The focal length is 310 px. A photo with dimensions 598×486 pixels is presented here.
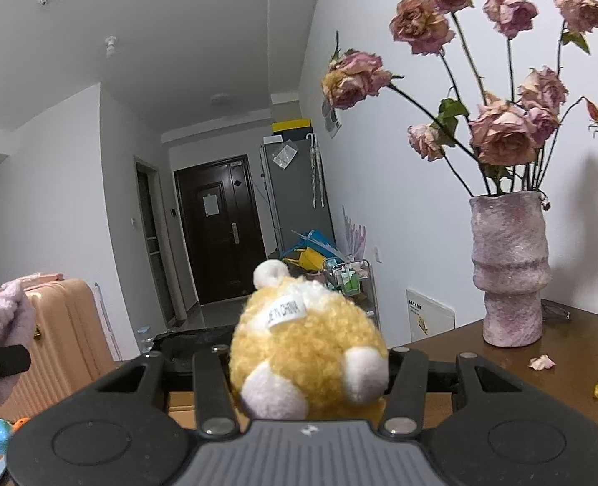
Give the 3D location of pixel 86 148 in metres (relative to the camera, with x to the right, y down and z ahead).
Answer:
(-1.957, -0.894, 2.280)

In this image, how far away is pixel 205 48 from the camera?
2365 millimetres

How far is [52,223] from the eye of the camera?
226.0 cm

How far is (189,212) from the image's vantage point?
4582 millimetres

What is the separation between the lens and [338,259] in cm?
232.1

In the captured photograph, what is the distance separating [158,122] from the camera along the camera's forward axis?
3.758 m

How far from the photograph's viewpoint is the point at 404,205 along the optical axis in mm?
1289

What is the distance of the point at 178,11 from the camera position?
5.603ft

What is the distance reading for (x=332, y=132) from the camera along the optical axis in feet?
7.343

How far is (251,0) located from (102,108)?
5.536ft

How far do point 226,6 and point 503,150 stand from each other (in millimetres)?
2447

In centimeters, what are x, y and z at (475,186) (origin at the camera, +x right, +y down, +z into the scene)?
(49.3, -16.6, 76.6)

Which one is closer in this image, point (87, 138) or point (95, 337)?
point (95, 337)

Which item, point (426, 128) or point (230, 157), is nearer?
point (426, 128)

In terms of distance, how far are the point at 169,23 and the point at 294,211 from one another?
6.801 ft

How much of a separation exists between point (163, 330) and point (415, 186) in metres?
3.094

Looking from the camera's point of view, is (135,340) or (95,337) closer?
(95,337)
